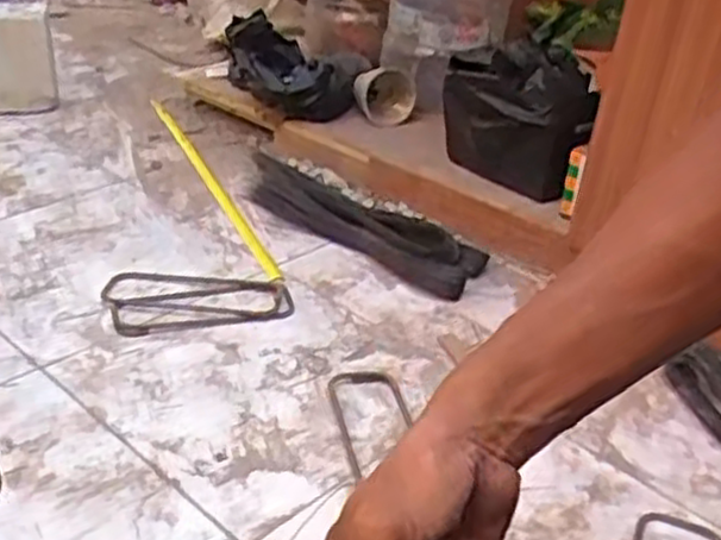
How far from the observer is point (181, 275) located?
1.31 metres

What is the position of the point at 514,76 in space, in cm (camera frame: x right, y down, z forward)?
(24.0, -30.1, 139.3)

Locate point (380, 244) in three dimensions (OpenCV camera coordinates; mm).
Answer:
(32, -42, 1447)

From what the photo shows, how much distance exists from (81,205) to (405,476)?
3.912ft

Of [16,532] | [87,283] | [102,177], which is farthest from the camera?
[102,177]

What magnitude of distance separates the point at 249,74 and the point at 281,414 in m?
0.81

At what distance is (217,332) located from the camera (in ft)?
3.95

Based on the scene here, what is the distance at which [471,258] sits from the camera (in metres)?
1.36

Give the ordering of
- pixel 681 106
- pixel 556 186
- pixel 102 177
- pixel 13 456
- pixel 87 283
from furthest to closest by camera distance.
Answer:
pixel 102 177, pixel 556 186, pixel 87 283, pixel 681 106, pixel 13 456

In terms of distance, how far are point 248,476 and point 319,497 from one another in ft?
0.28

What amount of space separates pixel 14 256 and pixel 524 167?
811 mm

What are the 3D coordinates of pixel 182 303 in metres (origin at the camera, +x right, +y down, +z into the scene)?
(-0.255, 0.049, 1.246)

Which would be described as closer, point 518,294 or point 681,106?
point 681,106

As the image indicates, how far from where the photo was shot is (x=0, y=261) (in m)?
1.31

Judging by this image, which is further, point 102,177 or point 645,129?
point 102,177

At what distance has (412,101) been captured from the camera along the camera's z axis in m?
1.75

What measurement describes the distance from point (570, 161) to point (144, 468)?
80.0 centimetres

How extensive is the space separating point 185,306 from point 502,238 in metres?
0.52

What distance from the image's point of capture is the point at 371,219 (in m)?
1.51

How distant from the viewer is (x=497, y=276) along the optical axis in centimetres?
137.2

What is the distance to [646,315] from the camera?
1.436ft

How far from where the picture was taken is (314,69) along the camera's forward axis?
1704mm

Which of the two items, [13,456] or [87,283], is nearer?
[13,456]
